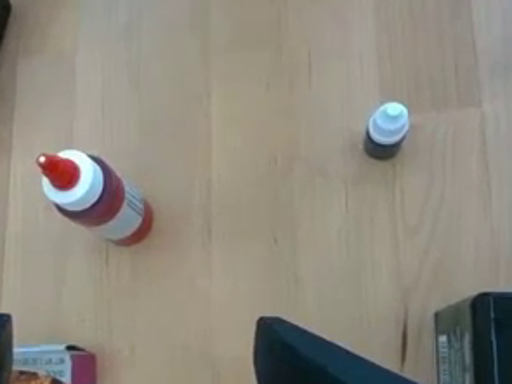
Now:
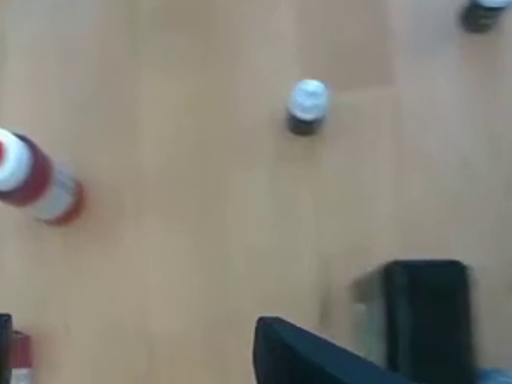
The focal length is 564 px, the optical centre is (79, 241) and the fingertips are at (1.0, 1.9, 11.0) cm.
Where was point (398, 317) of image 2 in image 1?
[485, 351]
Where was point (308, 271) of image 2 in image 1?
[385, 301]
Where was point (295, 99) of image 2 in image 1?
[375, 123]
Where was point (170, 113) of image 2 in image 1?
[242, 135]
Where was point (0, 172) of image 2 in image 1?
[74, 194]
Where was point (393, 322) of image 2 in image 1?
[479, 356]
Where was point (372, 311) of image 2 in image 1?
[460, 345]
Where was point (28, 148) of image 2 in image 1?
[101, 170]
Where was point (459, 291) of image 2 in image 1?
out of view
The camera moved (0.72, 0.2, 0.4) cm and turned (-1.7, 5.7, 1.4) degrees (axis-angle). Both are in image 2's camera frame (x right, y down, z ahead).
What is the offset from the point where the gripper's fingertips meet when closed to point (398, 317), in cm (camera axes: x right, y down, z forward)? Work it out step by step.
In image 1: (485, 351)
Lens distortion: small, but there's too little parallax to triangulate reliably
Estimated depth ~ 21.7 cm
Right of the camera = (x - centre x) * depth / focal length = (398 - 79) * 21.7 / 564 = 12.3 cm
Down from the camera = (y - centre y) * depth / focal length = (317 - 241) * 21.7 / 564 = 2.9 cm
From the fingertips = (right, down, depth) - fingertips = (12.3, 2.9, 21.7) - (1.0, 1.9, 11.0) = (11.3, 1.0, 10.7) cm
Is that point where the fingertips would close? no
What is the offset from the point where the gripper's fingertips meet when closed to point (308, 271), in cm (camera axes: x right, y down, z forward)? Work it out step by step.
In image 1: (385, 301)
Lens distortion: small
Corrected for the turn = (385, 301) rotated by (1.7, -5.7, -1.4) degrees = (316, 275)
Disparity in x = 316 - 308 = 8 px, too small to triangulate
Estimated depth ~ 30.5 cm
Right of the camera = (x - centre x) * depth / focal length = (308 - 79) * 30.5 / 564 = 12.4 cm
Down from the camera = (y - centre y) * depth / focal length = (271 - 241) * 30.5 / 564 = 1.6 cm
From the fingertips = (right, down, depth) - fingertips = (12.4, 1.6, 30.5) - (1.0, 1.9, 11.0) = (11.4, -0.3, 19.5) cm
Is that point where the fingertips would close? no
